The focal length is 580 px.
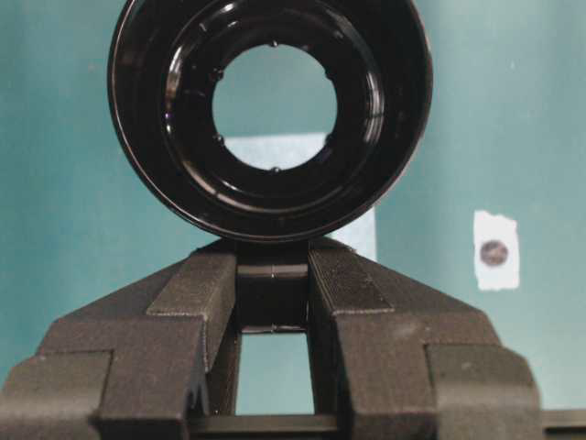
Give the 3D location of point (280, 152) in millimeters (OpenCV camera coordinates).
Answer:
(-1, -27, 245)

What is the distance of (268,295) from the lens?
12.9 centimetres

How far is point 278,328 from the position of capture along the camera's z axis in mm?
135

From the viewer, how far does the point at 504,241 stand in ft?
0.797

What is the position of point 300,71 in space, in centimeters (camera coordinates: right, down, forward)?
(0.8, -6.1, 24.4)

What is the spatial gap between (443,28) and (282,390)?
0.167m

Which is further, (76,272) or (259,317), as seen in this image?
(76,272)

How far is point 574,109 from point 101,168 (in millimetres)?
200

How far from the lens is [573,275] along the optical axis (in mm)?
242

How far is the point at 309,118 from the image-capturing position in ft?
0.803

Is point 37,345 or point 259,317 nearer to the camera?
point 259,317

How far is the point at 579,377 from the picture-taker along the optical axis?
24.4 cm

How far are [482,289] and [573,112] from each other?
3.23 inches

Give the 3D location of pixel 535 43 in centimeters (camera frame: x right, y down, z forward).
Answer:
(10.4, -7.1, 23.9)

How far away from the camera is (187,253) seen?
251 mm

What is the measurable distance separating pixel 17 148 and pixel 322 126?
5.21 inches

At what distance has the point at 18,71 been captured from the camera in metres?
0.251

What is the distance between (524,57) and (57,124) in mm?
199

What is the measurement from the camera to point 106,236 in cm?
25.2

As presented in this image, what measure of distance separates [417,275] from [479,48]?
9.8 centimetres
